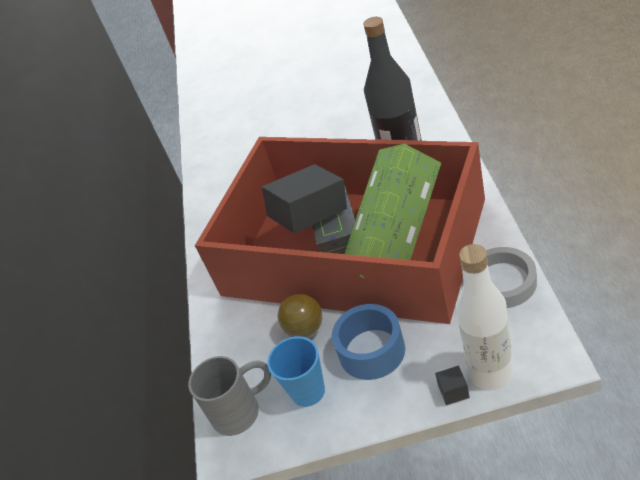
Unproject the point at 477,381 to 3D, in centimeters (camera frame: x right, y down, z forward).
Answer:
(20.5, 18.5, 98.7)

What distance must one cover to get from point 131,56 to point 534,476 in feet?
9.824

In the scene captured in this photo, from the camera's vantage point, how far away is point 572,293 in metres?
2.213

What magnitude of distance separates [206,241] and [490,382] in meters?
0.471

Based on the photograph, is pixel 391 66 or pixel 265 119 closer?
pixel 391 66

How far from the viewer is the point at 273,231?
1304 mm

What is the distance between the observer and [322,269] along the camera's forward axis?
1.084 m

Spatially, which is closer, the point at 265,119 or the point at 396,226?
the point at 396,226

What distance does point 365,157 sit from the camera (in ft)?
4.085

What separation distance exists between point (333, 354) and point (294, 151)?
1.243 ft

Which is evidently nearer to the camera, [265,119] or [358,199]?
[358,199]

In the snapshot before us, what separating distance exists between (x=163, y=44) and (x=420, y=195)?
3145mm

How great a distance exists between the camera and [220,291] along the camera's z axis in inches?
48.03

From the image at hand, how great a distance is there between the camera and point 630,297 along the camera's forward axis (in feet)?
7.067

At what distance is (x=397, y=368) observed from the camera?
3.439 feet

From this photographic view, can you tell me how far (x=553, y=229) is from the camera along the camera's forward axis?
2403 millimetres

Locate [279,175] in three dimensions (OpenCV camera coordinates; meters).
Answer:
(-0.072, -0.115, 1.348)
